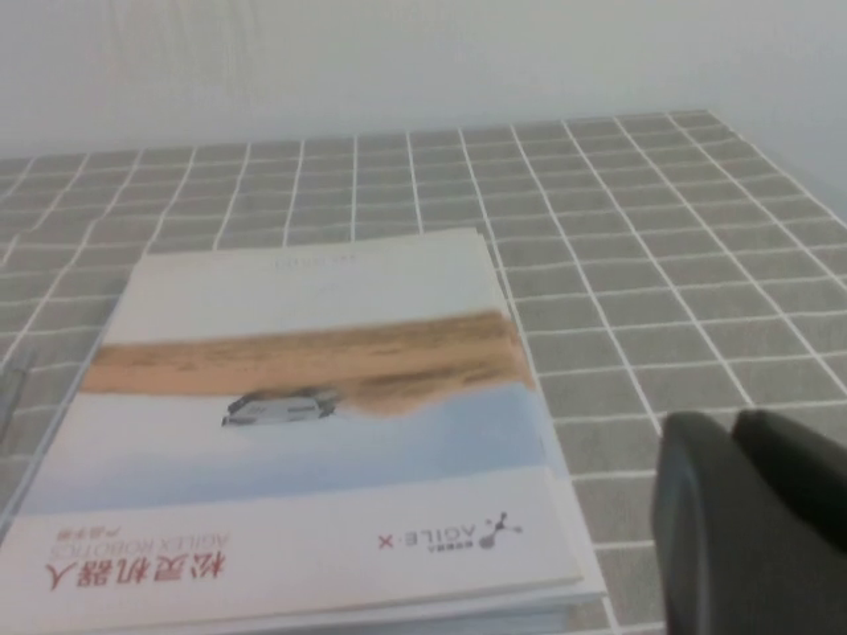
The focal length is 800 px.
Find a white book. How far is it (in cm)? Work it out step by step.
Position in the image: (298, 443)
Edge pixels: (45, 457), (545, 415)
Span in the image = √((545 - 45)² + (457 - 415)²) = 502 px
Real span ≈ 21.7 cm
Distance from the camera = focal length · real span / span in the image = 800 · 21.7 / 502 = 34.6 cm
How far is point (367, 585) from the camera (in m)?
0.280
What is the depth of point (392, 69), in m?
0.721
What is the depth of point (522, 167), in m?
0.662
